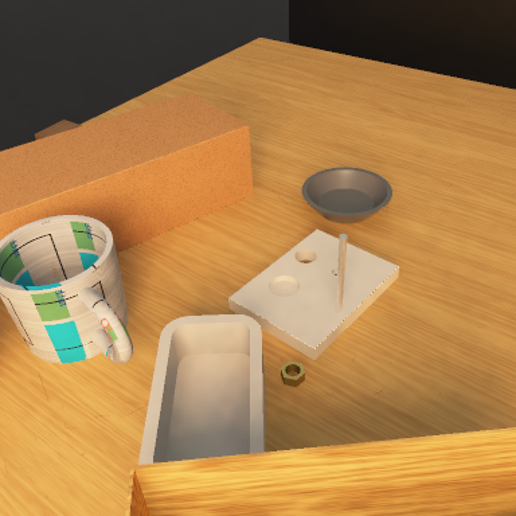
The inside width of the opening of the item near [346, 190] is 6.5 centimeters.
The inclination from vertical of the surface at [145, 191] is 0 degrees.
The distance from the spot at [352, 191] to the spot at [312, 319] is 16.1 centimeters.
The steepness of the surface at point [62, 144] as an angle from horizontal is 0 degrees.
